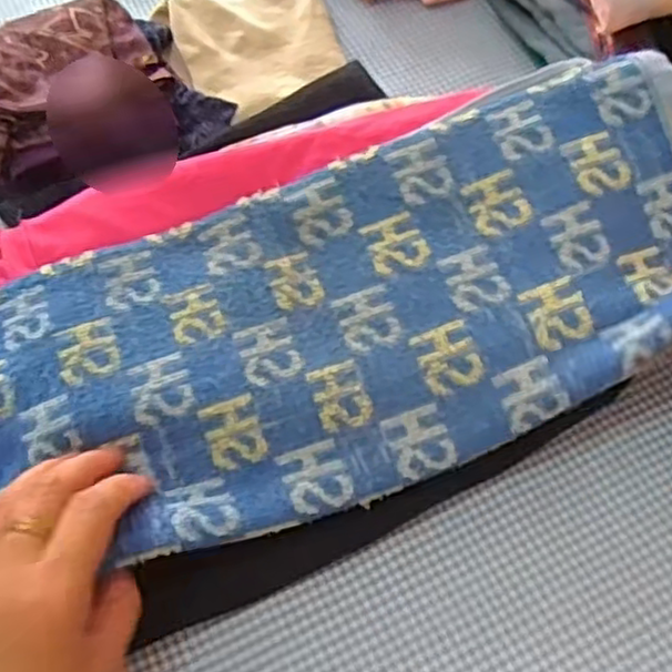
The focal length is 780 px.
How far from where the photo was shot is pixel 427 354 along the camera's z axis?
379mm

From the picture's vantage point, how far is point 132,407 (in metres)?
0.369

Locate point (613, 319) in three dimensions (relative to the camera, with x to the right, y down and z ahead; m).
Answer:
(0.136, -0.008, 0.382)

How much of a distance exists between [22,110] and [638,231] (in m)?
0.361

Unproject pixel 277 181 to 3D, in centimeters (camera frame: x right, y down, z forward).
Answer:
(-3.2, -8.5, 42.6)

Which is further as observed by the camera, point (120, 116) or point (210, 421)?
point (120, 116)

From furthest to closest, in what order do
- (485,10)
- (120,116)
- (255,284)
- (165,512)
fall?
1. (485,10)
2. (120,116)
3. (255,284)
4. (165,512)

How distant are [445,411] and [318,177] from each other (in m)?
0.142

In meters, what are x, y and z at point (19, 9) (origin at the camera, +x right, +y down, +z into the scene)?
(-0.248, -0.256, 0.605)

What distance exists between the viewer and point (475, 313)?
386mm

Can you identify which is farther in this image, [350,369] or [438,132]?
[438,132]

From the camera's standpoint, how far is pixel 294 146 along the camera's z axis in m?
0.438

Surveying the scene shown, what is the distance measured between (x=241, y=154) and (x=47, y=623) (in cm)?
26.2

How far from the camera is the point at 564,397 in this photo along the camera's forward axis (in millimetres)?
369

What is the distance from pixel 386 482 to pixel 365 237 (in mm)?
126

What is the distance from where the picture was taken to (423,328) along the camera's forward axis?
15.18 inches

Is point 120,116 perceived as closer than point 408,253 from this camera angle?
No

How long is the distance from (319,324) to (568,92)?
0.603ft

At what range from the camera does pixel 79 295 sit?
400mm

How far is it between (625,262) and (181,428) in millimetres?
239

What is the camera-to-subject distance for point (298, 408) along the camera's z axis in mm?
375

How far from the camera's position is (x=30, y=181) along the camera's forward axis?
0.485m

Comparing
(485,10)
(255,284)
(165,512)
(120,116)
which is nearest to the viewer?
(165,512)
